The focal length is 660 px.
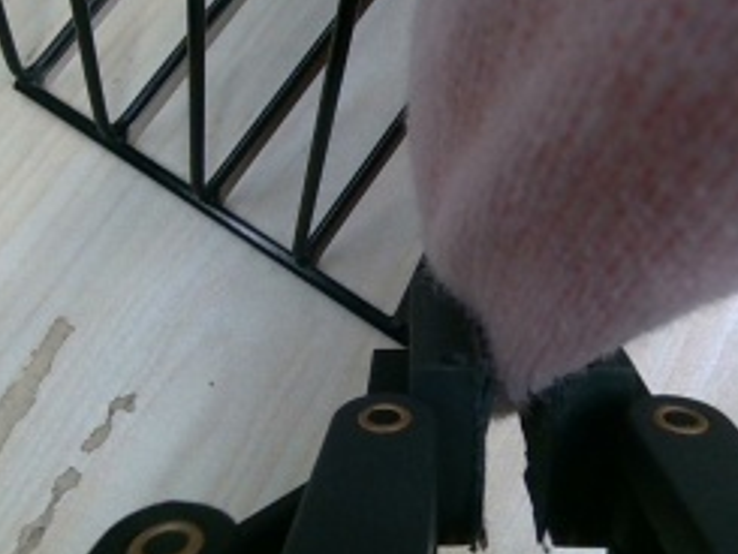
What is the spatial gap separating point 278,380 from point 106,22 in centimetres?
11.9

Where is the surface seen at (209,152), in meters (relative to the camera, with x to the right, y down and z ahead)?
(-0.045, -0.035, 0.190)

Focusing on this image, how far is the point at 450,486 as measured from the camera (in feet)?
0.264

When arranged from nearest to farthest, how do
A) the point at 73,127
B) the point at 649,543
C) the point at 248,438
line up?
the point at 649,543 < the point at 248,438 < the point at 73,127

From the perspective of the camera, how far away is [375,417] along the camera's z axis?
76 millimetres

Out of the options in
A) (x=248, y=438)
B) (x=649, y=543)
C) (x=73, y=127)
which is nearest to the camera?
(x=649, y=543)

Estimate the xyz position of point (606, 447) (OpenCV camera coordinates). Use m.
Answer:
(0.029, 0.021, 0.077)

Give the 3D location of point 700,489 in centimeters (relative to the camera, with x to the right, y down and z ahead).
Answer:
(3.1, 2.0, 5.8)

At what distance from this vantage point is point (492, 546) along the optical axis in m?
0.165

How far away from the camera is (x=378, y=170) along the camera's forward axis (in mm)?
185

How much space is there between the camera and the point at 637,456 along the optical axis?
6.9 cm

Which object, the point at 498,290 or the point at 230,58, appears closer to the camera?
the point at 498,290

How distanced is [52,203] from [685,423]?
17.6 cm

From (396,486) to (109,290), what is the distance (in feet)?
0.468

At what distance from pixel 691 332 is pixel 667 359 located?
1.0 centimetres

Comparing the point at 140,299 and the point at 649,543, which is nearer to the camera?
the point at 649,543

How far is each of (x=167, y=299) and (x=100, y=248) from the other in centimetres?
2.4

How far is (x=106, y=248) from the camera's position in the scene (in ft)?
0.614

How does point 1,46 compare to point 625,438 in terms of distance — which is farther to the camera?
point 1,46

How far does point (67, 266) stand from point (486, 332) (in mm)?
142

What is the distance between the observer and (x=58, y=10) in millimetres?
204

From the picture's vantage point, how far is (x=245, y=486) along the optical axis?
0.173 metres

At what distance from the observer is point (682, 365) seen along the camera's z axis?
16.9cm
